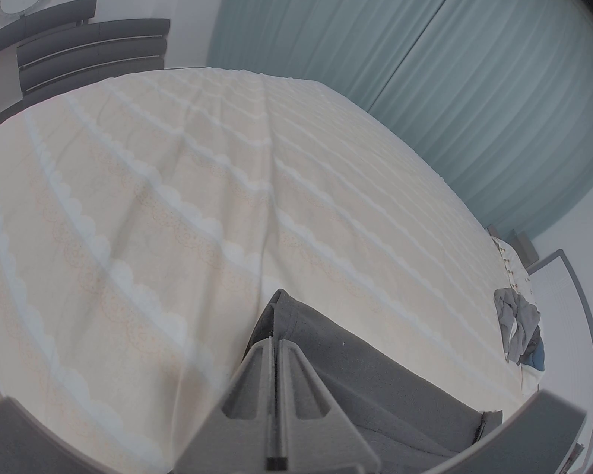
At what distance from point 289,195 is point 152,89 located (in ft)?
1.106

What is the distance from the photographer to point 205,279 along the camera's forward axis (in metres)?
0.132

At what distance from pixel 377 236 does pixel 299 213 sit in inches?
4.84

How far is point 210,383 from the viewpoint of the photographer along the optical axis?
96 mm

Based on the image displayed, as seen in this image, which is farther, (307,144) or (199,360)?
(307,144)

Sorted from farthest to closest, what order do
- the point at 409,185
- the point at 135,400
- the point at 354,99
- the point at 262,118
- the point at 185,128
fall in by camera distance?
the point at 354,99 → the point at 409,185 → the point at 262,118 → the point at 185,128 → the point at 135,400

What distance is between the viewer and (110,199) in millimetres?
123

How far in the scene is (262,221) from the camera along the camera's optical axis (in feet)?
0.594

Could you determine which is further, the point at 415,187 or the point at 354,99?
the point at 354,99

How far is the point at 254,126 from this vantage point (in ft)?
0.949

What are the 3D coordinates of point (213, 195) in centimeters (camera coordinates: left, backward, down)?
(8.0, -17.7, -4.1)

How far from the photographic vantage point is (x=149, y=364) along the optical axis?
8.4 centimetres

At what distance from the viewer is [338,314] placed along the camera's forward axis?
0.552 feet

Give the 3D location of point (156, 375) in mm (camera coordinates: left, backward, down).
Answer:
(84, -83, 86)

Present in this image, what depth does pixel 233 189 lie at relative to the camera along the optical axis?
192 millimetres

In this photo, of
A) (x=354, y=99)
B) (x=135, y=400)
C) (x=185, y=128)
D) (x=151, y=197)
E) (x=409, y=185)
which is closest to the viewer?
(x=135, y=400)

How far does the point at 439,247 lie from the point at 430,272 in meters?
0.112

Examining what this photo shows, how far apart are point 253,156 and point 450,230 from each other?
0.555 m

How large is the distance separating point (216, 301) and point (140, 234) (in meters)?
0.083

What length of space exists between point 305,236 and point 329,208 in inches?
2.63

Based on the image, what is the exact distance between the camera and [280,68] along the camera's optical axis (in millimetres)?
1220

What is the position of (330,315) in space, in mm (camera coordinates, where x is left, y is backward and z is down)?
(-31, -164, 70)

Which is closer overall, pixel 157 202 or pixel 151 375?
pixel 151 375
